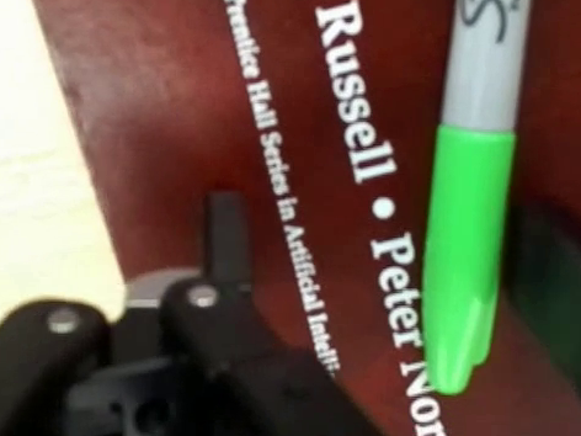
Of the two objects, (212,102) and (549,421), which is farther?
(549,421)

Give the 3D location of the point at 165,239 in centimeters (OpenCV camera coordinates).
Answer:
(-2.4, 0.4, 17.5)

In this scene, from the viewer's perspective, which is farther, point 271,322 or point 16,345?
point 271,322

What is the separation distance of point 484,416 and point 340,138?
2.60 inches

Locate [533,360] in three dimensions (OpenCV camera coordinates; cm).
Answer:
(4.8, 2.8, 18.8)

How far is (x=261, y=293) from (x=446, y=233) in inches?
1.49

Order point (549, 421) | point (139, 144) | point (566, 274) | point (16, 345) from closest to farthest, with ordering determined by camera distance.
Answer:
1. point (16, 345)
2. point (566, 274)
3. point (139, 144)
4. point (549, 421)

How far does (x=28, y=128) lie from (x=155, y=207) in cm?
4.9

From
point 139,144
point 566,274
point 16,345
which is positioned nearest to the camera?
point 16,345

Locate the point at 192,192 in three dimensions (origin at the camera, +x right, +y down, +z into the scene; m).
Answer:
(-0.019, -0.005, 0.172)

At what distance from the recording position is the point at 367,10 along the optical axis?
16.3 cm

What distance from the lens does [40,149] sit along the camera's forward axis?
0.205 m

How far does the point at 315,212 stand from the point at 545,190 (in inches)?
1.73

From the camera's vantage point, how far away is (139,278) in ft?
0.578

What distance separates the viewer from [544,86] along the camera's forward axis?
170mm

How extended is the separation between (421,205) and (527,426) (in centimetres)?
5.3

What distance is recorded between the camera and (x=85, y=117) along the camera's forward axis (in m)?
0.166

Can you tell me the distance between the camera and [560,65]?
169 mm

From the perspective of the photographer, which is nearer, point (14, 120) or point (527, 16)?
point (527, 16)

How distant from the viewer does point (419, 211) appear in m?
0.176

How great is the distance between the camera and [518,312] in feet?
0.564

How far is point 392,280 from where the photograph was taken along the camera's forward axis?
0.180 metres
